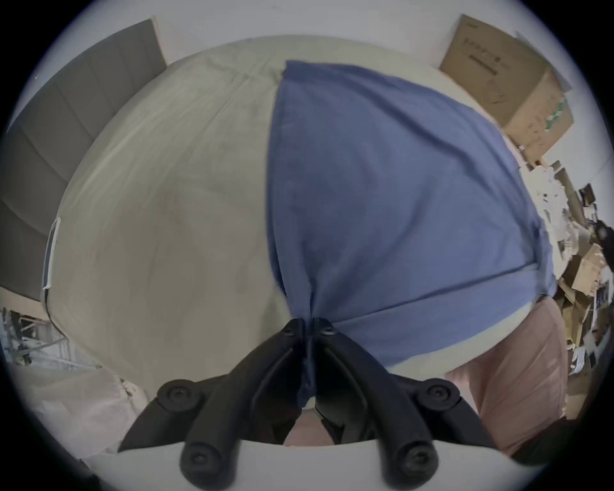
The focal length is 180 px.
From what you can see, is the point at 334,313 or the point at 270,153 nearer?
the point at 334,313

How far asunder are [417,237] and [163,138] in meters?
0.35

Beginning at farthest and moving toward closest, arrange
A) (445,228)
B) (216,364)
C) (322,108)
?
(322,108) → (445,228) → (216,364)

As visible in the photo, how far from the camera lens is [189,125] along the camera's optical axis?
0.602 feet

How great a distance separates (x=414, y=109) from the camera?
180 mm

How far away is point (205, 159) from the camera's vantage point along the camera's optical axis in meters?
0.16

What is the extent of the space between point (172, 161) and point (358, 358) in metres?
0.26

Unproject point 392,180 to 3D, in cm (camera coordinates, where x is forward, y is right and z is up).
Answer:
(16.4, 8.6, 6.7)

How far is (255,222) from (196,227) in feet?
0.18

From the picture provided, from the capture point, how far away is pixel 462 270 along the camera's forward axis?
0.472ft

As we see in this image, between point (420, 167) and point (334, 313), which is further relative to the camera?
point (420, 167)

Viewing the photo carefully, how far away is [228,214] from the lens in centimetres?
14.3

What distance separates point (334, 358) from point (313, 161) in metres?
0.17

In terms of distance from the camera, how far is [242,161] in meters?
0.16

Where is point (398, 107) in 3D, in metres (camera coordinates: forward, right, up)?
(0.179, 0.125, 0.190)

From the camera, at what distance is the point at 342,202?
0.16 metres

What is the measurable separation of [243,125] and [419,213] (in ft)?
0.72

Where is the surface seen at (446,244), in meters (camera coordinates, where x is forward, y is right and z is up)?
(0.152, 0.144, 0.002)

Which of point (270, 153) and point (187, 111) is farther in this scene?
point (187, 111)

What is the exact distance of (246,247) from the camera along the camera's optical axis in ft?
0.45

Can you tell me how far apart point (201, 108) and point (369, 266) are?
0.32 metres

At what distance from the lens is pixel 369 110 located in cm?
18.6

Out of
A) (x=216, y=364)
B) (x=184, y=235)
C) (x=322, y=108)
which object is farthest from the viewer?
(x=322, y=108)
